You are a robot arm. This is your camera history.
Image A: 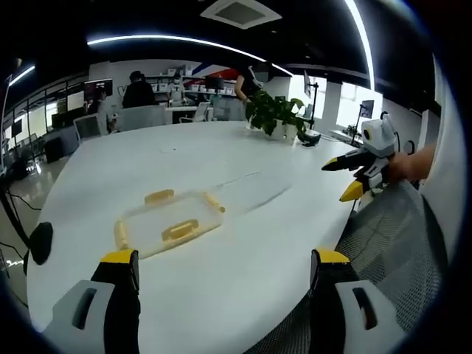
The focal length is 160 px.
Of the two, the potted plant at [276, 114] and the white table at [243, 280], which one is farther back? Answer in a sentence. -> Of the two, the potted plant at [276, 114] and the white table at [243, 280], the farther is the potted plant.
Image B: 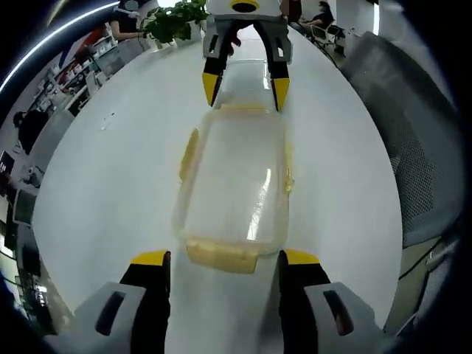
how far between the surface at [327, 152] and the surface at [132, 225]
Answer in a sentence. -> The distance of the surface at [327, 152] from the surface at [132, 225] is about 25.3cm.
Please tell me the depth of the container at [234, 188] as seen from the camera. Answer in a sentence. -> The container at [234, 188] sits 15.9cm from the camera.
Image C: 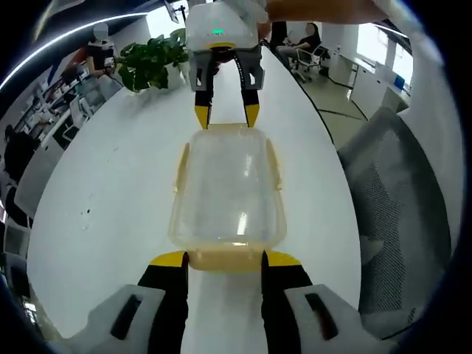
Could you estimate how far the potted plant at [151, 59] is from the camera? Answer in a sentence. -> The potted plant at [151, 59] appears at a camera distance of 38.7cm.
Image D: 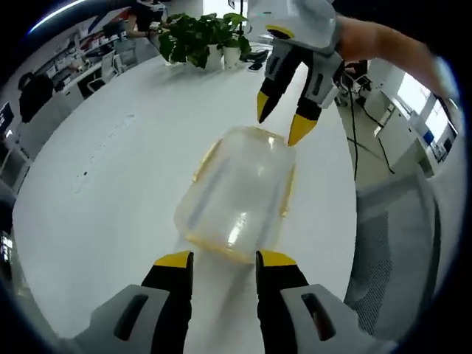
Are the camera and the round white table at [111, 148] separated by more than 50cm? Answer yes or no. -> No.
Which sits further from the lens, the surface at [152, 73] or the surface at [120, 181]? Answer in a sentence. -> Of the surface at [120, 181] and the surface at [152, 73], the more distant from the viewpoint is the surface at [152, 73].
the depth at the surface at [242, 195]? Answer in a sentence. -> Along the camera's viewing axis, the surface at [242, 195] is 24.8cm out.
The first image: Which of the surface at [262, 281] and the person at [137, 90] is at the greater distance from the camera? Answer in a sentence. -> Checking the surface at [262, 281] against the person at [137, 90], the farther from the camera turns out to be the person at [137, 90].
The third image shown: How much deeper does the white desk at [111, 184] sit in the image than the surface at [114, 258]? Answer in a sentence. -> The difference in camera distance, the white desk at [111, 184] minus the surface at [114, 258], is 10.0cm.
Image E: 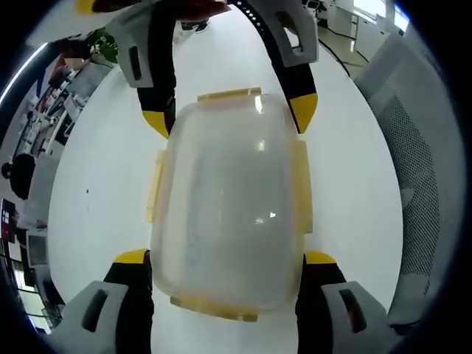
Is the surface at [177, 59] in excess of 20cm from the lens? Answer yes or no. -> Yes.
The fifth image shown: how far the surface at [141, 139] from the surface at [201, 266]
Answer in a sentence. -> The distance from the surface at [141, 139] to the surface at [201, 266] is 25.0cm.
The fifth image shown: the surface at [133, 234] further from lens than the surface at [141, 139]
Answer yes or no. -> No.
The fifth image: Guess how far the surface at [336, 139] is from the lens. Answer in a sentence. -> The surface at [336, 139] has a depth from the camera of 16.9cm.
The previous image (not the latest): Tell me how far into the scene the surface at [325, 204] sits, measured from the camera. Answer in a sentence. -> The distance from the camera to the surface at [325, 204] is 24.4cm.
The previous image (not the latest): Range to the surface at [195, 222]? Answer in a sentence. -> The surface at [195, 222] lies at roughly 22.1cm from the camera.
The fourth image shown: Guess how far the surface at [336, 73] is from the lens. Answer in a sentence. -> The camera is separated from the surface at [336, 73] by 10.6cm.
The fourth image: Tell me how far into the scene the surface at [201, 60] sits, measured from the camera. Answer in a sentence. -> The surface at [201, 60] appears at a camera distance of 47.5cm.
